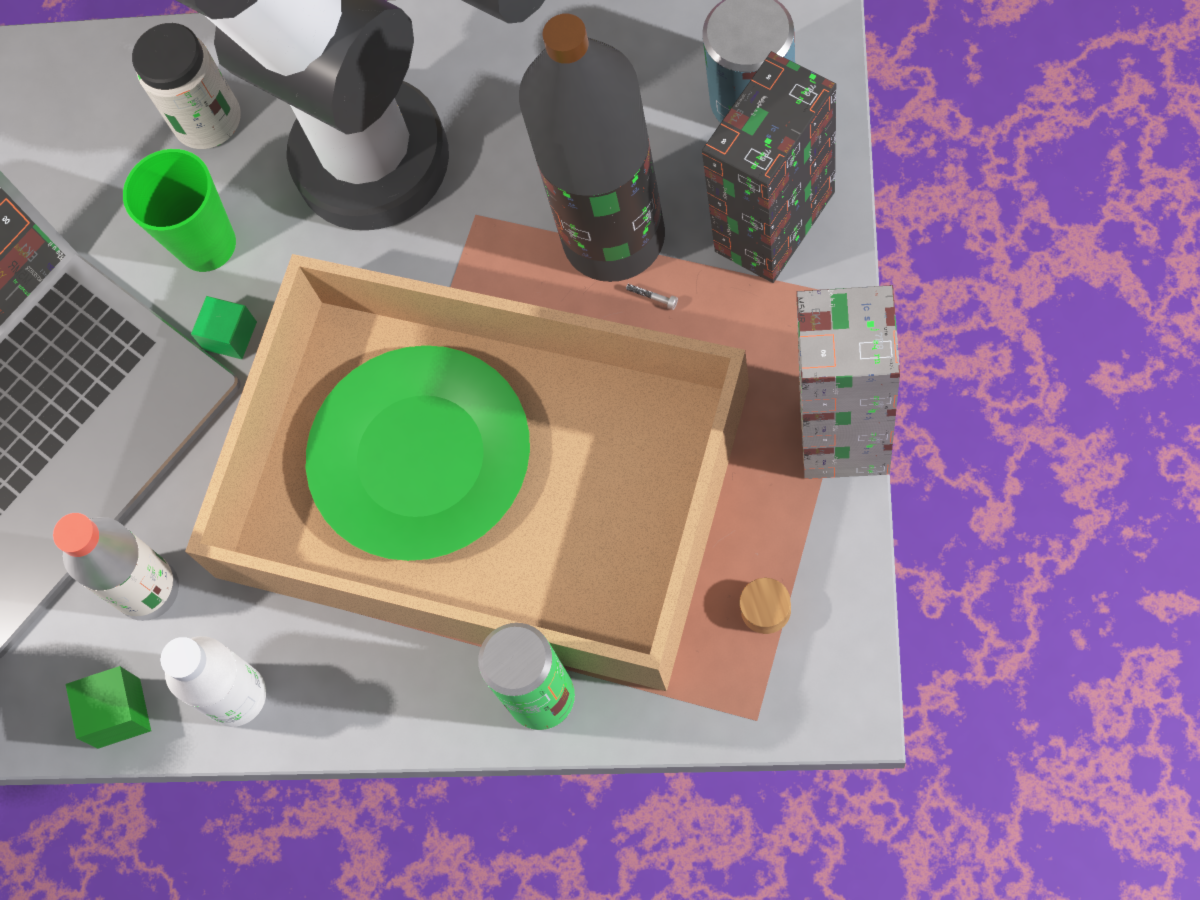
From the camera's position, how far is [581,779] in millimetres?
2316

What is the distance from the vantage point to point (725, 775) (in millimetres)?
2297

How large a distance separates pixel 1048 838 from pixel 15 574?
1.318 m

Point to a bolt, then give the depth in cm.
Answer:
(654,296), 150.8 cm

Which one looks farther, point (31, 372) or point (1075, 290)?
point (1075, 290)

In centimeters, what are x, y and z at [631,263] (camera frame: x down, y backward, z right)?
(-15.4, -150.2, 2.6)

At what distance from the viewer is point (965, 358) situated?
8.030ft

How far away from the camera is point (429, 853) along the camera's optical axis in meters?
2.307

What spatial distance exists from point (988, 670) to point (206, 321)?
1.199m

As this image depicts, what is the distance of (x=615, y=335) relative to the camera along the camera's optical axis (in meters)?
1.432

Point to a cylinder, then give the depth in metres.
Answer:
(765, 605), 1.395 metres

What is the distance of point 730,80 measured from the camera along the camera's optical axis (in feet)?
4.848

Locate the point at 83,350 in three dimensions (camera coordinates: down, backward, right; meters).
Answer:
(-0.085, -1.548, -0.439)

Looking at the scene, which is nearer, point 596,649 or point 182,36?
point 596,649

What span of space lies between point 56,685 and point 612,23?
0.737 meters

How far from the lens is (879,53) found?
2.619 m

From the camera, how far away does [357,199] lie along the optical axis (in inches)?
60.70

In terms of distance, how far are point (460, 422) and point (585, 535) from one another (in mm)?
143

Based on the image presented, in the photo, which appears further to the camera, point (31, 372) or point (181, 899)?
point (181, 899)
